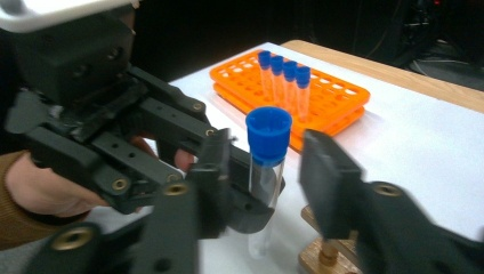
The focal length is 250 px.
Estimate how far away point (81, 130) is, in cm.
11.8
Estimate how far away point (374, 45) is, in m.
1.414
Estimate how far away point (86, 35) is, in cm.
11.0
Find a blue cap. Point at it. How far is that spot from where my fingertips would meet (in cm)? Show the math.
Where the fingertips would meet: pixel (261, 151), depth: about 11.2 cm
Blue cap: pixel (267, 120), depth: about 9.3 cm
Ahead = object depth - fingertip depth = 9.3 - 11.2 = -1.9 cm
Right of the fingertips: about 0.1 cm
Down from the fingertips: about -1.3 cm
Straight-line distance = sqrt(ahead^2 + right^2 + down^2) = sqrt((-1.9)^2 + 0.1^2 + (-1.3)^2) = 2.3 cm
